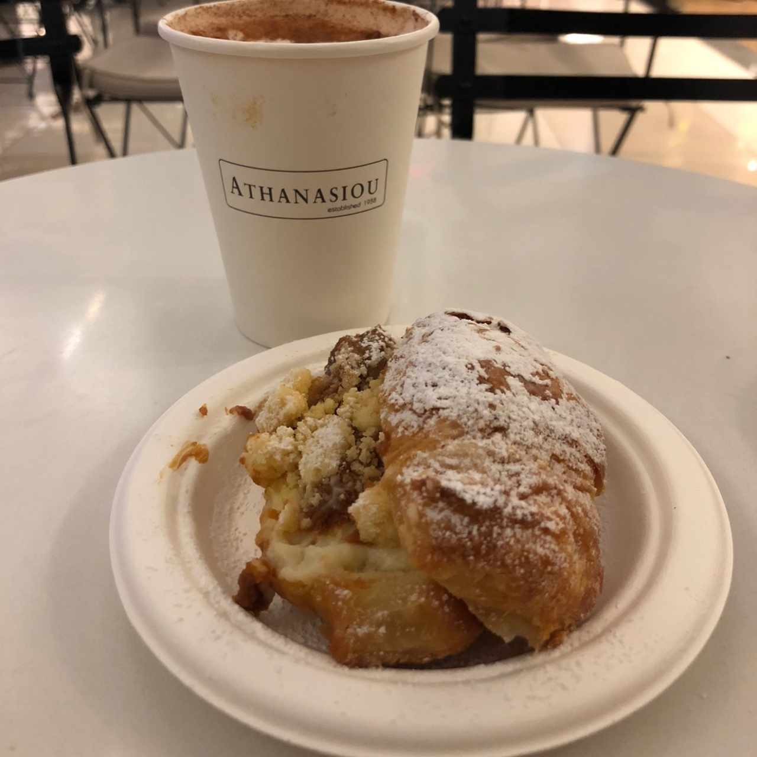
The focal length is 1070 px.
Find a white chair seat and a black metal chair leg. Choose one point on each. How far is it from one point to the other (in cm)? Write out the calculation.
White chair seat: pixel (540, 64), depth ~ 185.0 cm
Black metal chair leg: pixel (68, 131), depth ~ 172.4 cm
Difference in the image plane ~ 79.1 cm
Depth difference = 185.0 - 172.4 = 12.6 cm
Straight-line distance = sqrt(difference in the image plane**2 + depth difference**2) = sqrt(79.1**2 + 12.6**2) = 80.1 cm
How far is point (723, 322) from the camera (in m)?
0.879
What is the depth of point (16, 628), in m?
0.608
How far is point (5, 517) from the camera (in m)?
0.675
